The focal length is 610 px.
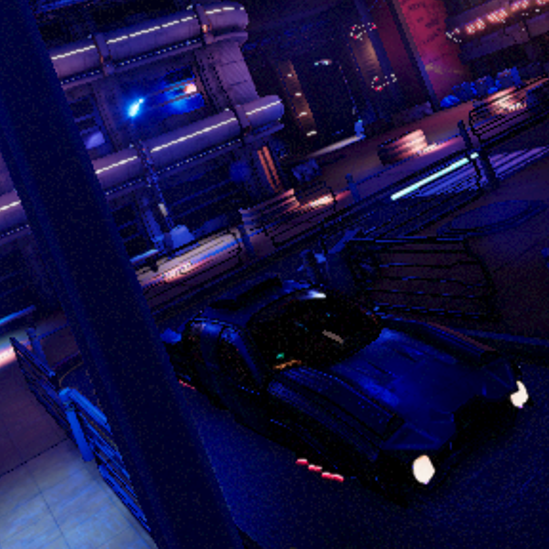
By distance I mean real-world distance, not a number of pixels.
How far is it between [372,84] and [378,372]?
1556 inches

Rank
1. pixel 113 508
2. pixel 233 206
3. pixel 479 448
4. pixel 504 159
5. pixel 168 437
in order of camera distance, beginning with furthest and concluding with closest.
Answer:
pixel 233 206 → pixel 504 159 → pixel 113 508 → pixel 479 448 → pixel 168 437

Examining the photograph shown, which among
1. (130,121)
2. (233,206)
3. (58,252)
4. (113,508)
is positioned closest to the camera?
(58,252)

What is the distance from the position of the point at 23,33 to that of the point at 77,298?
72cm

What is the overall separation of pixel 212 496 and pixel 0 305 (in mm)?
22449

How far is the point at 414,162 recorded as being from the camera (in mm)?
24831

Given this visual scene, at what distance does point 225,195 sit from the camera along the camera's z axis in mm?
26677

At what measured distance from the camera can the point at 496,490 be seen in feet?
21.5

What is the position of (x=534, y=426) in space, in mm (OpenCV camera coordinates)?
(2560, 1437, 7302)

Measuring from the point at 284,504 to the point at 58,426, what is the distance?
5.51 m

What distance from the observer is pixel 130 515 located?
7682mm

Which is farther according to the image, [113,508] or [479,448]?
[113,508]

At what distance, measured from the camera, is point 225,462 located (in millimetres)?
8558

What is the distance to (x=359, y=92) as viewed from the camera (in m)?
45.3

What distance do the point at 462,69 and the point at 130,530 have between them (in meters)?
41.4

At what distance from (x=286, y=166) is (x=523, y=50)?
1750 cm

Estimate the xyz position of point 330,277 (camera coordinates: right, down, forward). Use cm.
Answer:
(99, -6, 1250)

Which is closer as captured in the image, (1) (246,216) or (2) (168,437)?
(2) (168,437)

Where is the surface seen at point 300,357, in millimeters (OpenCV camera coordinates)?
(214, 851, 7274)

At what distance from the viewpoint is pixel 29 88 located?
147 centimetres

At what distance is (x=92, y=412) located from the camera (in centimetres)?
752

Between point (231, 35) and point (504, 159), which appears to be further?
point (231, 35)

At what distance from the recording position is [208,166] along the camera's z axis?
1028 inches
